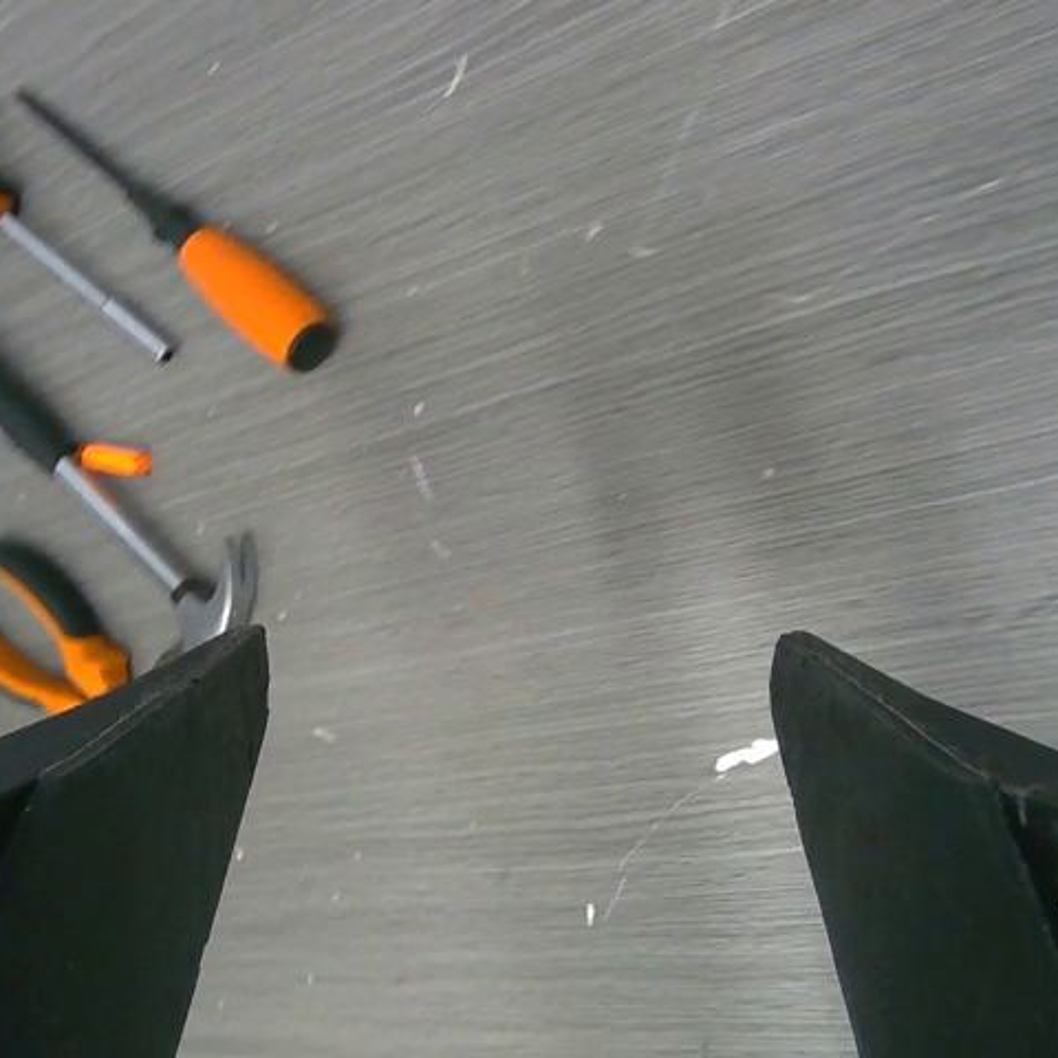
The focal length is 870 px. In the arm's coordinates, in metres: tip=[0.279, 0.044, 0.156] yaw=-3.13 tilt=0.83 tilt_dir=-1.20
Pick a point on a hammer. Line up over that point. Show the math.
Hammer: pixel (210, 607)
Going straight down, the gripper lands at: (684, 548)
Gap right in the picture ≈ -0.194 m
Gap up in the picture ≈ -0.032 m
Picture right, in the arm's axes = (cos(yaw), sin(yaw)) = (cos(-3.13), sin(-3.13)) = (-1.000, -0.012)
Picture up, in the arm's axes = (-sin(yaw), cos(yaw)) = (0.012, -1.000)
Move = gap right * picture right + gap up * picture up = -0.194 * (-1.000, -0.012) + (-0.032) * (0.012, -1.000) = (0.194, 0.034) m
Target = tip + move = (0.279, 0.044) + (0.194, 0.034) = (0.473, 0.078) m
Distance to move = sqrt(0.194^2 + 0.034^2) = 0.197 m
Lined up before the move (within 0.02 m)? 0.197 >= 0.02, so no
